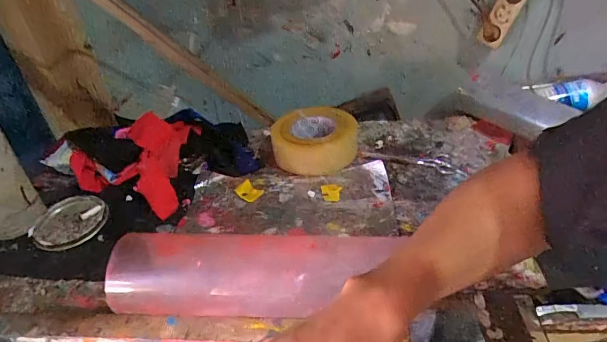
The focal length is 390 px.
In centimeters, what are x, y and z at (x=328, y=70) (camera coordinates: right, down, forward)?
(7.0, -27.5, 107.4)

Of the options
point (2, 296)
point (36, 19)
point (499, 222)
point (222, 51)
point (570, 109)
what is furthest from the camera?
point (222, 51)

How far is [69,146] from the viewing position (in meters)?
0.67

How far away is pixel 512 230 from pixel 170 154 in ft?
1.64

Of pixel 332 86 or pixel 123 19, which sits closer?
pixel 123 19

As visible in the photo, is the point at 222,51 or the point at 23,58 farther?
the point at 222,51

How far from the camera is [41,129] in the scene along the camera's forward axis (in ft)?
2.70

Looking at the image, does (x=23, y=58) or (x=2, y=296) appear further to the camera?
(x=23, y=58)

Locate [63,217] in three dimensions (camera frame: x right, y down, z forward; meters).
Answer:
(-0.363, 0.071, 0.592)

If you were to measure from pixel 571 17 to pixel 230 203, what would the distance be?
940 millimetres

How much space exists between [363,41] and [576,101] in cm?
51.7

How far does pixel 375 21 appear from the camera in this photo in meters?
0.99

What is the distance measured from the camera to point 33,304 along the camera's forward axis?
0.48 meters

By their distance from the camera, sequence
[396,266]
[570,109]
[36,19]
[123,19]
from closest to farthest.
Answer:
[396,266], [123,19], [36,19], [570,109]

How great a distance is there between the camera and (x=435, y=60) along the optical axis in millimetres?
1086

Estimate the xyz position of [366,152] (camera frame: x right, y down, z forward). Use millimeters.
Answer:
(107, -31, 666)

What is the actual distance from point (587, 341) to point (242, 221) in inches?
38.39

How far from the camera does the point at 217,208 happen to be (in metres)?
0.60

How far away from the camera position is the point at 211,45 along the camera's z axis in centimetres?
103.3

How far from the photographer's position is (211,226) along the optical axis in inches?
22.01

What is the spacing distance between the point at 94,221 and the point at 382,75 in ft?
2.67

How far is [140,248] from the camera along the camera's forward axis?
424 millimetres

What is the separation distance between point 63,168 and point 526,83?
1.06 meters
